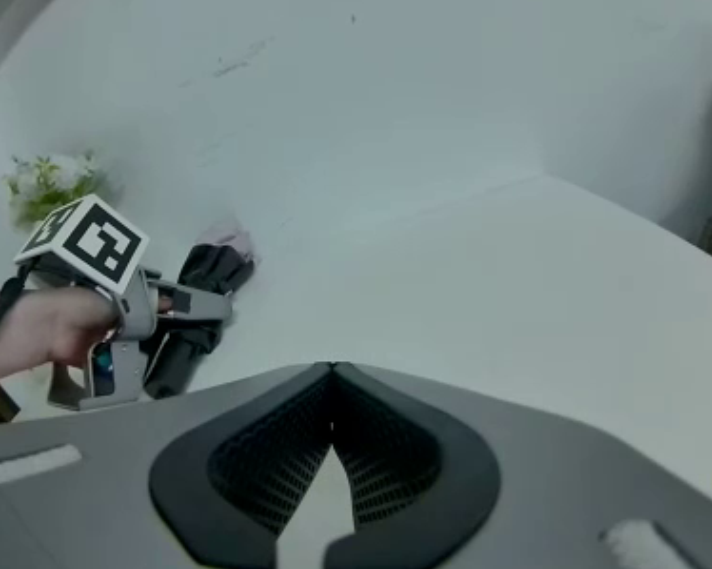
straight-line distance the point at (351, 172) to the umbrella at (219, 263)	21cm
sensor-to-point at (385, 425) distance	8cm
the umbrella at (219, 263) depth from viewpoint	33cm
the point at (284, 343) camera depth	26cm
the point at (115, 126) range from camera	31cm
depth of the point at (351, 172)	37cm
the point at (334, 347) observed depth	24cm
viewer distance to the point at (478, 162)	36cm
